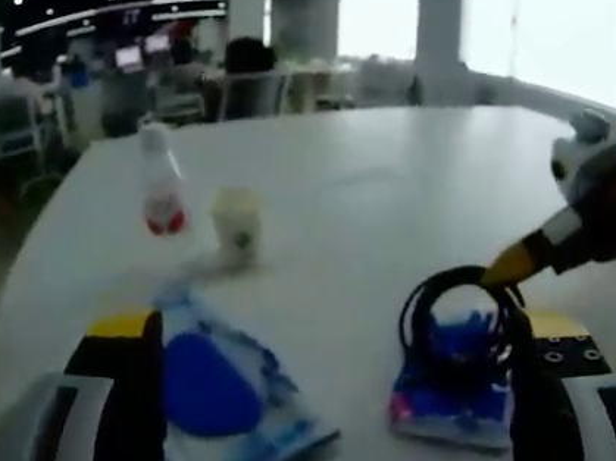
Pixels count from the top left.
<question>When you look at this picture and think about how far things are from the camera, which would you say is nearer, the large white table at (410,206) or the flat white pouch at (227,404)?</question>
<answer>the flat white pouch</answer>
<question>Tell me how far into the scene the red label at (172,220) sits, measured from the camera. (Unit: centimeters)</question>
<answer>30.4 cm</answer>
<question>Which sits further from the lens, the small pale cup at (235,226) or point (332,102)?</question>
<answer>point (332,102)</answer>
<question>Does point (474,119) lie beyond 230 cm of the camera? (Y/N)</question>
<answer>N</answer>
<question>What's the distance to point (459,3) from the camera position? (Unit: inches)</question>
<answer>80.1 in</answer>
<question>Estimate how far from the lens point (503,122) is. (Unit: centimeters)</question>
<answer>112.2 cm</answer>
